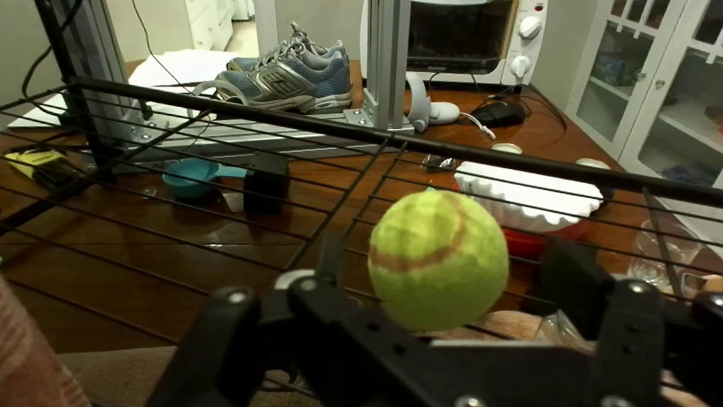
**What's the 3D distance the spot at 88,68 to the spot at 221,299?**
522 millimeters

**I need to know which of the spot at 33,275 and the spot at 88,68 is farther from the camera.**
The spot at 88,68

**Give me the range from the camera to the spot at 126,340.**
350 millimeters

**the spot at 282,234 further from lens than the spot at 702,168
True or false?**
False

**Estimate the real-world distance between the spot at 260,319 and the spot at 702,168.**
2024 millimeters

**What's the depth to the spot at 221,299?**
108 millimeters

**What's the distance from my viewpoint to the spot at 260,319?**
110 millimeters

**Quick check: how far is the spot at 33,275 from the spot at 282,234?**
242 millimeters

